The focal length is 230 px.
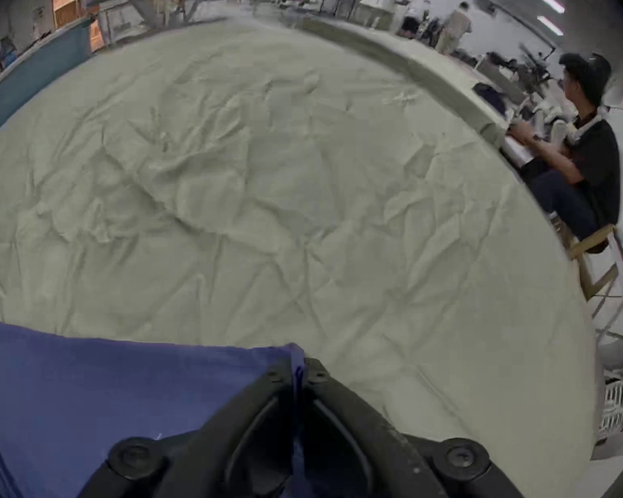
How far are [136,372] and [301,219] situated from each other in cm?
16.2

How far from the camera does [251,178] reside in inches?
7.37

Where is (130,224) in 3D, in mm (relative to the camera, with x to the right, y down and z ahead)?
(-145, -22, 146)

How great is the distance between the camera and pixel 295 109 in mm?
251

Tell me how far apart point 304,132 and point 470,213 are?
0.223 m

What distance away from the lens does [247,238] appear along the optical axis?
0.163 m

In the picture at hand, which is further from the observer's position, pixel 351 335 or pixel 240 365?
pixel 351 335

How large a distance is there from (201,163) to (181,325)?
0.461ft

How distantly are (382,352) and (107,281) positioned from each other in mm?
209

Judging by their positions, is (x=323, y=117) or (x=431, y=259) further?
(x=323, y=117)

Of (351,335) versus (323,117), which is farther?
(323,117)

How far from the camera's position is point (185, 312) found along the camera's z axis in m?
0.130

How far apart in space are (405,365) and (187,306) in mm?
158

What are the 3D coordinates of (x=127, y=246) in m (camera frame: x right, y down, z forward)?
(-0.140, -0.004, 0.138)

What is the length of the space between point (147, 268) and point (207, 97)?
23.4 cm

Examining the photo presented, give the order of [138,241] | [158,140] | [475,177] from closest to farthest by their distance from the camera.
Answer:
[138,241]
[158,140]
[475,177]

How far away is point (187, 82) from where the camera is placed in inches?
9.84

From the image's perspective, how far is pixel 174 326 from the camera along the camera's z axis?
0.125 meters

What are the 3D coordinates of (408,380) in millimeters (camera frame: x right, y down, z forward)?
(72, 95, 141)

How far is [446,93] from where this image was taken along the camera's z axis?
668mm

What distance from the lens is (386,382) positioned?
0.137 metres

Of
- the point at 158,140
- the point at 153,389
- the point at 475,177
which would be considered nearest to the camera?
the point at 153,389

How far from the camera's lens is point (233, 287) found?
145 millimetres
